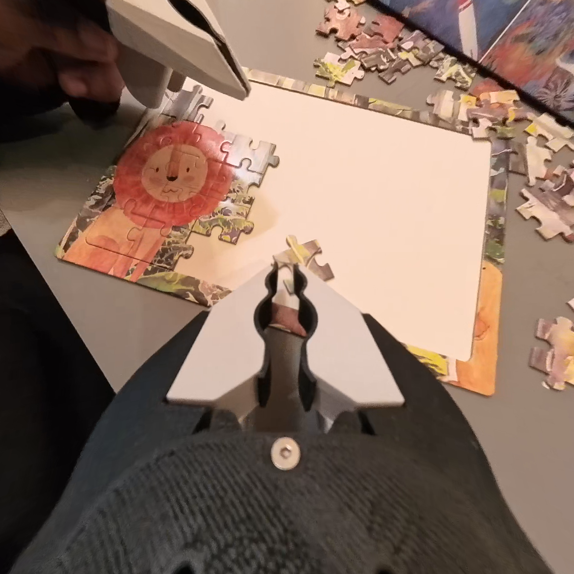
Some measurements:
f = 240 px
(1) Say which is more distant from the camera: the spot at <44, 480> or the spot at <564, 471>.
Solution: the spot at <564, 471>
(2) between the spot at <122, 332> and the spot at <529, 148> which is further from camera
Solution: the spot at <529, 148>
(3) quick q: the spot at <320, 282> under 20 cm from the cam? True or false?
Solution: true
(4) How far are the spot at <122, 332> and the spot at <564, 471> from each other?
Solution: approx. 27.8 cm
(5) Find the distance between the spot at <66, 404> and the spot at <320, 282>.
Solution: approx. 15.6 cm
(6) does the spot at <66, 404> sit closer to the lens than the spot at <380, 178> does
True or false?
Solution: true
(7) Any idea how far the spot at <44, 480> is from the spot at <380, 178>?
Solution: approx. 27.4 cm
